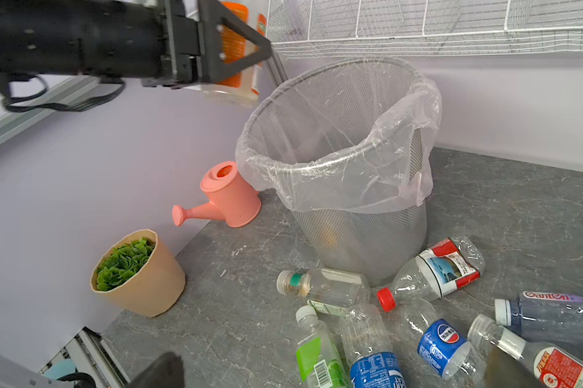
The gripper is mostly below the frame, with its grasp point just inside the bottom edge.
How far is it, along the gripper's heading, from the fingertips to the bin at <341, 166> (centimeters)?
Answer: 28.0 cm
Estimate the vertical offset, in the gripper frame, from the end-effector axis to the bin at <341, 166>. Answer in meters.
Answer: down 0.064 m
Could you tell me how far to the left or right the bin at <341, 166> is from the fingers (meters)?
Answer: right 0.013 m
